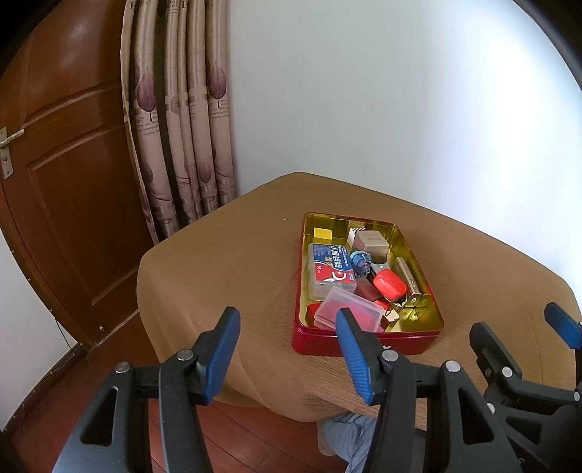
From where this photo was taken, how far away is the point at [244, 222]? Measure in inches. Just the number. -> 18
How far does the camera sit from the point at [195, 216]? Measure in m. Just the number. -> 0.86
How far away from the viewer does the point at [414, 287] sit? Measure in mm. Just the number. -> 277
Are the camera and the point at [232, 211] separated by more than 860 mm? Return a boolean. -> false
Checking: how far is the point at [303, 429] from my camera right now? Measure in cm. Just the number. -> 57
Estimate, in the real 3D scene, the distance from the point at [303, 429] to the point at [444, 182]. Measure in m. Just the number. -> 0.88
